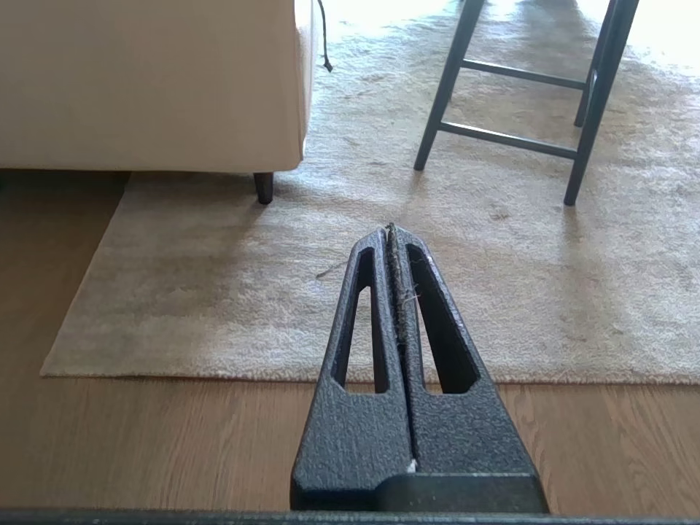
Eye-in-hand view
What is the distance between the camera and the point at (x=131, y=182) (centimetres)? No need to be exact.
Around 112 centimetres.
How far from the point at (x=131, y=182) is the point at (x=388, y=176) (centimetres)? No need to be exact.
Around 62 centimetres.
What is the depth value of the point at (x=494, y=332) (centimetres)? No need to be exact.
Around 88 centimetres.
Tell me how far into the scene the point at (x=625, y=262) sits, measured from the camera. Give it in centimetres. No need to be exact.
Around 100 centimetres.
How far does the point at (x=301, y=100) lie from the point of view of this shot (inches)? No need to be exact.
Around 34 inches.
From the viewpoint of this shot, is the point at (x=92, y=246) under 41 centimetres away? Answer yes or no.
No.
